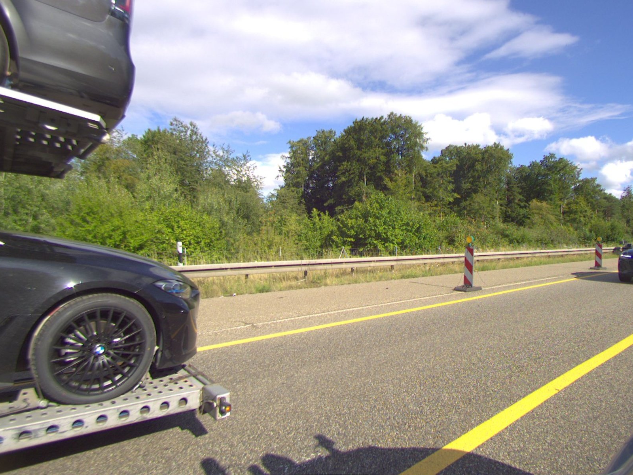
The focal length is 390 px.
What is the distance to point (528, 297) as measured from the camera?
9.26 m

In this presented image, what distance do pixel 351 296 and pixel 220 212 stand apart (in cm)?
1853

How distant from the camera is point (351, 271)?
13.6m

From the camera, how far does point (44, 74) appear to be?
7.48 ft

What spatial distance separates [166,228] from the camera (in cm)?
1852

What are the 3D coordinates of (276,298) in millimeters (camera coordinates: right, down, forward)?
(-905, 1353, 9110)

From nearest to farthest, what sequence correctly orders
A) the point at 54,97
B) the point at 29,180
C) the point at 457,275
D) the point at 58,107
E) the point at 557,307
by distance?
1. the point at 58,107
2. the point at 54,97
3. the point at 557,307
4. the point at 457,275
5. the point at 29,180

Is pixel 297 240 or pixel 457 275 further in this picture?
pixel 297 240

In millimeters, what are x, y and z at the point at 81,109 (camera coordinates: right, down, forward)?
(-1425, -751, 2449)

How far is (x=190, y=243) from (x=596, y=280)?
1683 centimetres

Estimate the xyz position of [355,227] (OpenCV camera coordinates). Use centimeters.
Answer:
(248, -62, 2480)

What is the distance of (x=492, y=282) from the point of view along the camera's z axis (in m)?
12.3

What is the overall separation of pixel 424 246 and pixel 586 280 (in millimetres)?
13033

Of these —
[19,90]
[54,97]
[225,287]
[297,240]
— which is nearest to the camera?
[19,90]

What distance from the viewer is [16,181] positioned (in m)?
21.8

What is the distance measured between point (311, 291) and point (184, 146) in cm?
4329

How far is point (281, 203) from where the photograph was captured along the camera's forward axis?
258ft

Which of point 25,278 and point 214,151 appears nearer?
point 25,278

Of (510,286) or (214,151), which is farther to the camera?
(214,151)

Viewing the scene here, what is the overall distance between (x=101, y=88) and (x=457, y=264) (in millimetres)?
15968

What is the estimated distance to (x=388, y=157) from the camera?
244 ft

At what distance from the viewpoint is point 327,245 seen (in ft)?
89.5

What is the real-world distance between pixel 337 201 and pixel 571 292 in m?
65.2
